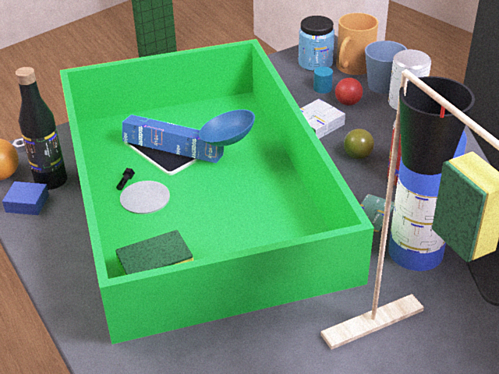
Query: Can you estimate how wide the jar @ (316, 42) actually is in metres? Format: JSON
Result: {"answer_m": 0.07}
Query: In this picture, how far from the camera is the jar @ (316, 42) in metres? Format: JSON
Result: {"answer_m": 1.61}
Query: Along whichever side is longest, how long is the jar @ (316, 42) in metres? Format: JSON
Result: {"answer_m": 0.11}
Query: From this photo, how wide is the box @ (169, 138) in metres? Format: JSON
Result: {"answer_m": 0.05}
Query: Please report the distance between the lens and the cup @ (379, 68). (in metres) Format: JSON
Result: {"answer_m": 1.54}
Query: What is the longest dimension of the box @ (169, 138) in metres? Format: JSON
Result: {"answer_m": 0.20}
